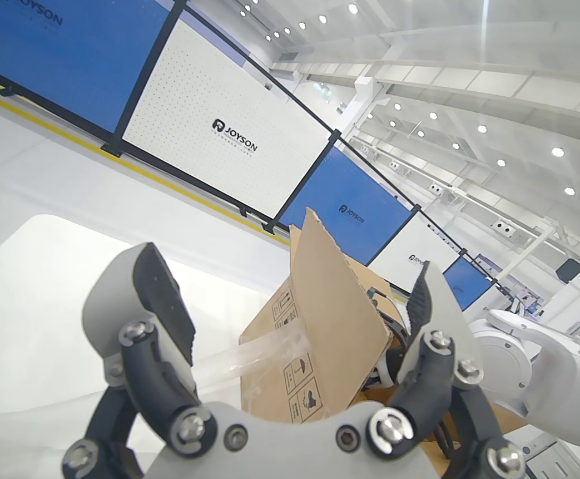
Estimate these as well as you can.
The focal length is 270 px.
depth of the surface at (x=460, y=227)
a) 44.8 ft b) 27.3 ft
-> b) 27.3 ft
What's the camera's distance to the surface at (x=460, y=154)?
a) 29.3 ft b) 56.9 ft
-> a) 29.3 ft
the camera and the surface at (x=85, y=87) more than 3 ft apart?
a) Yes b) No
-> a) Yes
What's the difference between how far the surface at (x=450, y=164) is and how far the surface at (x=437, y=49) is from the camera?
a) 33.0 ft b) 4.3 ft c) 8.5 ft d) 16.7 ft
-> b) 4.3 ft
